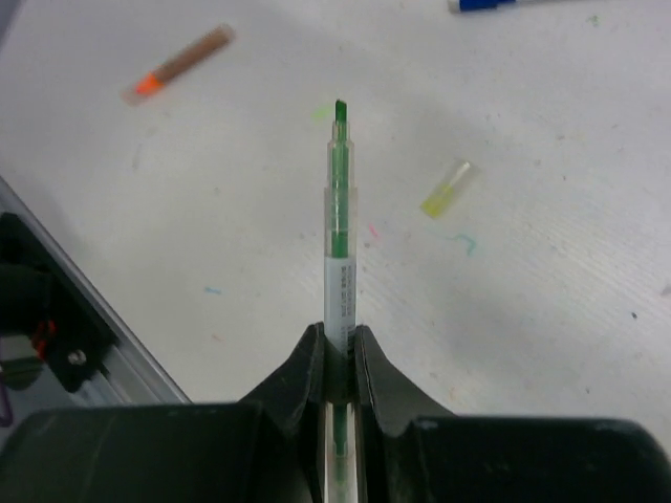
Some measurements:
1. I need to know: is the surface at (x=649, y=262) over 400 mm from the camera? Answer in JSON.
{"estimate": false}
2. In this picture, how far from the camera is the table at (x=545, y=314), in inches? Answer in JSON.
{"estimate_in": 9.4}
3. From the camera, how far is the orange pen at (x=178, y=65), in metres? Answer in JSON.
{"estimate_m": 0.348}
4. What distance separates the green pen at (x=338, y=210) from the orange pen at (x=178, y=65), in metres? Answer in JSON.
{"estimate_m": 0.304}
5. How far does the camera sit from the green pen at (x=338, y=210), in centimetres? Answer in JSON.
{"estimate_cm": 12.3}
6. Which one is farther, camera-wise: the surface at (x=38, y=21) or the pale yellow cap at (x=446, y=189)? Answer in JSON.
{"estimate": "surface at (x=38, y=21)"}
